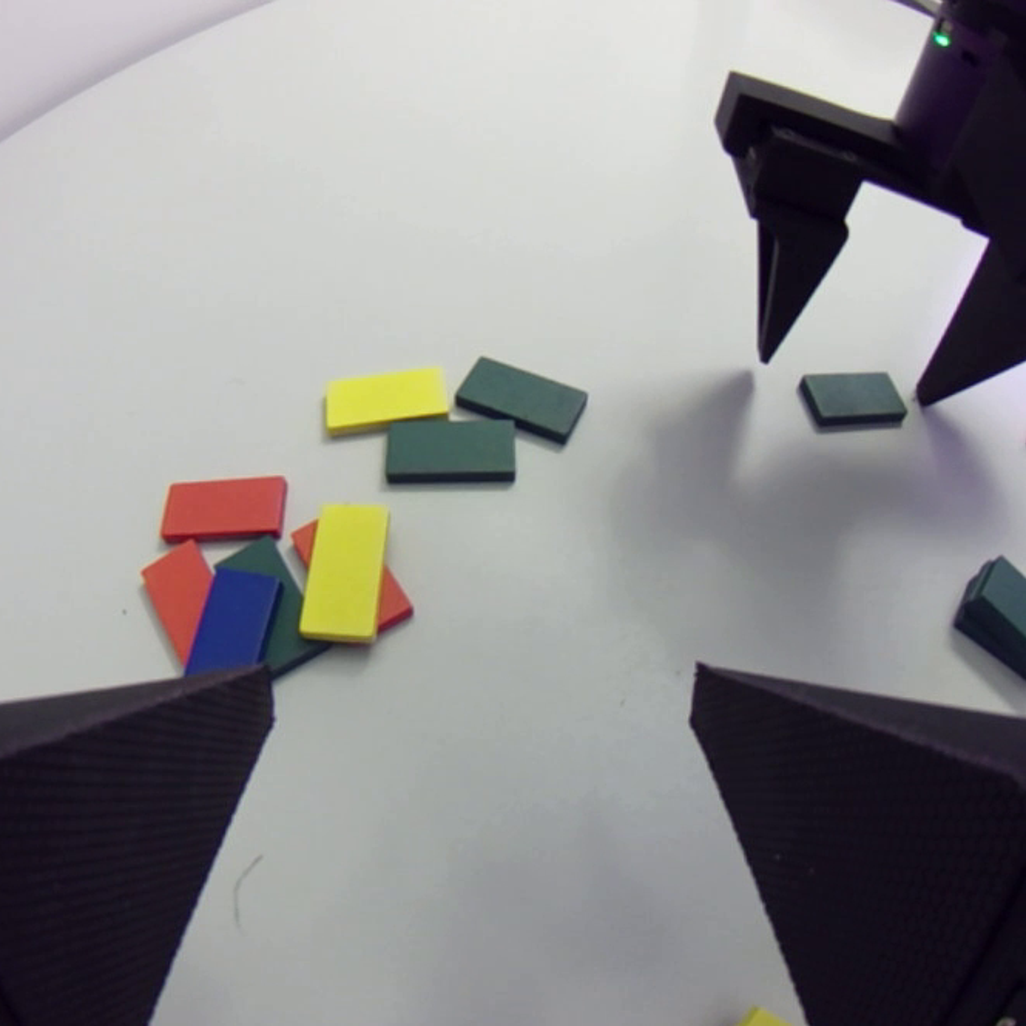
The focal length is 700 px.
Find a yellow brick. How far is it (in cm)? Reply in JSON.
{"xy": [388, 397], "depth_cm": 23.9}
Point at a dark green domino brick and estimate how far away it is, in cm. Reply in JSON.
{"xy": [503, 394], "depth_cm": 24.0}
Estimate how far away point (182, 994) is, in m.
0.143
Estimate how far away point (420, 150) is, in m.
0.341
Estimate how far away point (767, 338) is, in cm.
22.5
